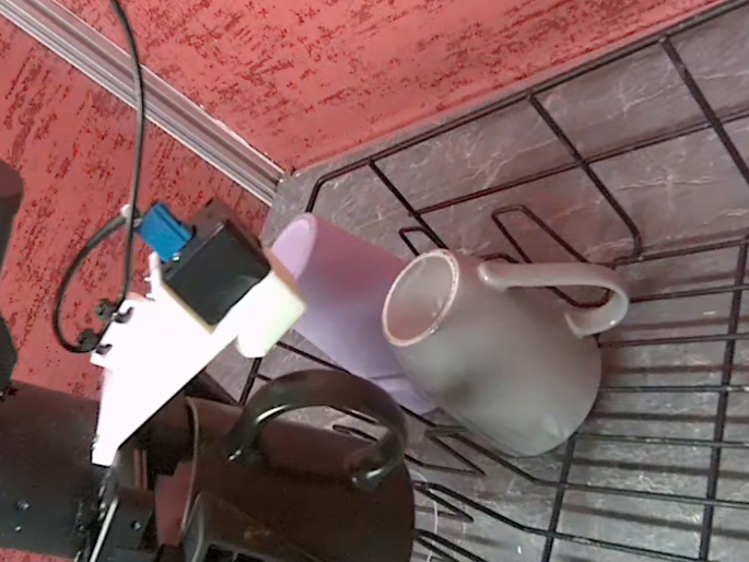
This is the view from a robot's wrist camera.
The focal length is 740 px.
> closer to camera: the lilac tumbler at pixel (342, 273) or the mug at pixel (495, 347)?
mug
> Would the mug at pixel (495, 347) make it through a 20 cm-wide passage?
Yes.
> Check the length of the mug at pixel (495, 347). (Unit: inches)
4.8
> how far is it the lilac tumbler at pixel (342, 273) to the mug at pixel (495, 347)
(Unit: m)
0.110
